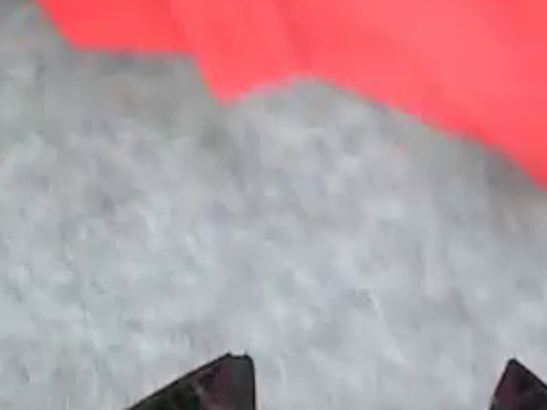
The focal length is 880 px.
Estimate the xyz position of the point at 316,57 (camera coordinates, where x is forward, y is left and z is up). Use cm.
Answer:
(16.2, -0.8, 2.7)

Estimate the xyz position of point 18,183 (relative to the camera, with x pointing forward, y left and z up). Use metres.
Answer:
(0.183, 0.052, 0.004)

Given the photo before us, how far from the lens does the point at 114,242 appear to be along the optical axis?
0.189 meters

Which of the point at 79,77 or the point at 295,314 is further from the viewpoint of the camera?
the point at 295,314

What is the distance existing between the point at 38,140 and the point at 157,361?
0.060 m

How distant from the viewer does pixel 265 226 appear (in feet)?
0.599

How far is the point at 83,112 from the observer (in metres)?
0.173

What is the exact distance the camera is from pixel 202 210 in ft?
0.598

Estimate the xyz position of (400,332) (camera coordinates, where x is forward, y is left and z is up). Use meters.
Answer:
(0.194, -0.028, -0.028)

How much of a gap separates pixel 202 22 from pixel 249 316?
7.0 centimetres

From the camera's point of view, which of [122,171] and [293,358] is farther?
[293,358]

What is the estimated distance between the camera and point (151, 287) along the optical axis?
7.66 inches

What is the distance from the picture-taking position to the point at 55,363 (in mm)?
210

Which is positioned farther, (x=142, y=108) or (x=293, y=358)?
(x=293, y=358)

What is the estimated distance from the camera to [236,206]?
0.181m

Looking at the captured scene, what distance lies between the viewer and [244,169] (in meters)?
0.176

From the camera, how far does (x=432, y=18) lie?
15.5 cm

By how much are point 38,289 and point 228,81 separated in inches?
2.75

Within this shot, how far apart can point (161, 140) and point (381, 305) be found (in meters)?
0.059

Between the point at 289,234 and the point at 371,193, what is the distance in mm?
20

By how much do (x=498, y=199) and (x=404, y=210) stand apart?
0.061 ft
